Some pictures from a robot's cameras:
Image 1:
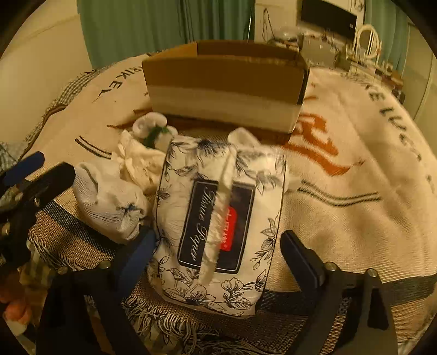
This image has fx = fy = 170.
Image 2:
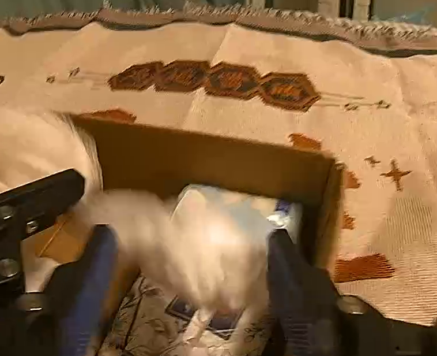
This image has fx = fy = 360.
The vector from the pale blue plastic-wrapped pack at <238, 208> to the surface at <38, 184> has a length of 11.8 centimeters.
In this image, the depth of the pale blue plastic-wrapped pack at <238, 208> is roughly 20.7 centimeters.
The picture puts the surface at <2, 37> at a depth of 56.2 centimeters.
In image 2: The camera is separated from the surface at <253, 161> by 20.5 centimeters.
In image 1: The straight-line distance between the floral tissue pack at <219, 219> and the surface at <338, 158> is 21.0 centimeters.
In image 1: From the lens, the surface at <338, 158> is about 19.6 centimeters away.
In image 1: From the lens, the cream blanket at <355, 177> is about 16.8 centimeters away.
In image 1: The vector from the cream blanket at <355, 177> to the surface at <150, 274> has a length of 25.0 centimeters.
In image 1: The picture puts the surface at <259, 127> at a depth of 20.5 centimeters.
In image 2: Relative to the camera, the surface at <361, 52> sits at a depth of 45.2 centimeters.
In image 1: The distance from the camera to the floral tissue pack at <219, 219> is 9.4 centimeters.
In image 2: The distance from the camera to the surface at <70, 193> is 13.5 centimeters.
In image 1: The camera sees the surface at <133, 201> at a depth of 11.5 centimeters.
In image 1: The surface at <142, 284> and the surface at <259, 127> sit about 21.9 centimeters from each other.
